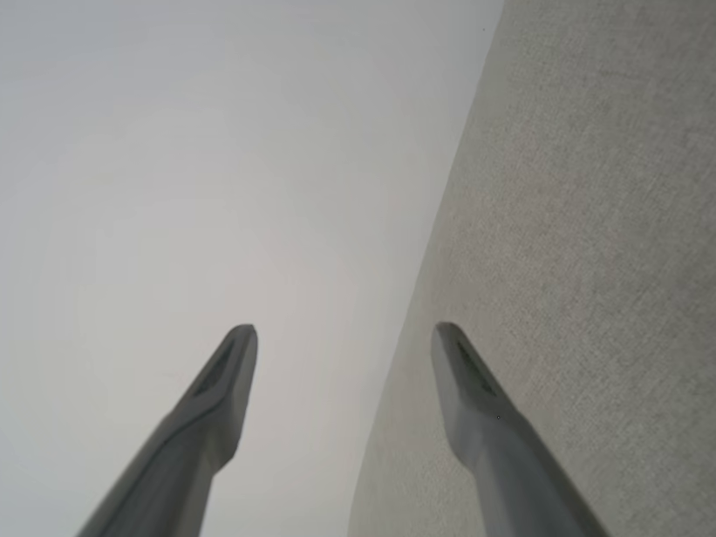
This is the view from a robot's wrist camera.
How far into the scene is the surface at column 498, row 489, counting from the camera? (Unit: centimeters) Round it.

7 cm

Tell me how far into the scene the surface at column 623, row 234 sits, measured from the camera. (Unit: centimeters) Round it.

18 cm

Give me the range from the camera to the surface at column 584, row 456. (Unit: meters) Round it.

0.19 m

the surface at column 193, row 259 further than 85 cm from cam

No

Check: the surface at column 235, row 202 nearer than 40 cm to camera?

No

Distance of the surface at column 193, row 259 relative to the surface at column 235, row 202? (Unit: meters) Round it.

0.10 m

